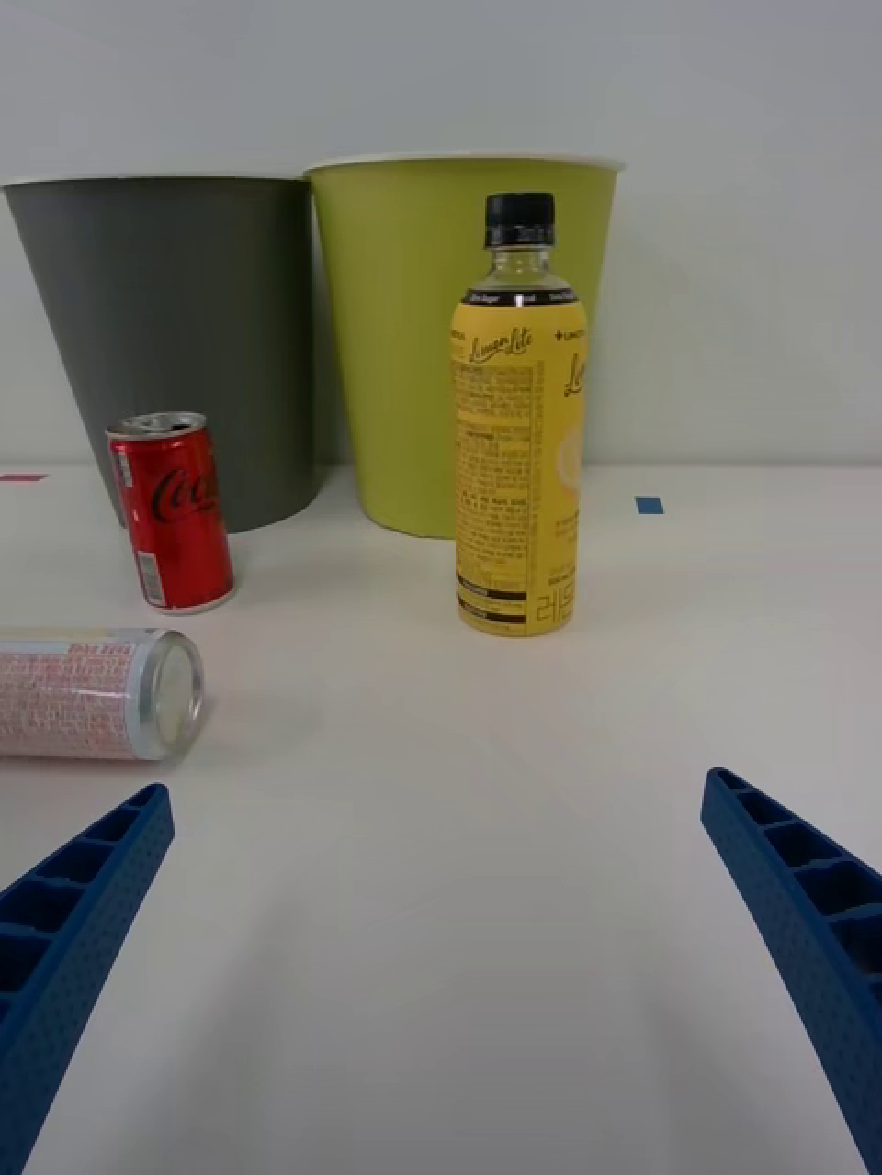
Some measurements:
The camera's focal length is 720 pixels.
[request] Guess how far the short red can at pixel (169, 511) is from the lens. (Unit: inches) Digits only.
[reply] 15.1
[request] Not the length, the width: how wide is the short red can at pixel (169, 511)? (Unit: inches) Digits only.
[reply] 2.0
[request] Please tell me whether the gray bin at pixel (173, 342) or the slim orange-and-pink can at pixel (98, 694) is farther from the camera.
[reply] gray bin
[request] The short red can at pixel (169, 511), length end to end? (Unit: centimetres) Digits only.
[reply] 11.0
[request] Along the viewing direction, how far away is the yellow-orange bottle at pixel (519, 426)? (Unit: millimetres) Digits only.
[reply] 325
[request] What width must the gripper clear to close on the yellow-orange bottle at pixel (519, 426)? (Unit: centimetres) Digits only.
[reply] 6.0
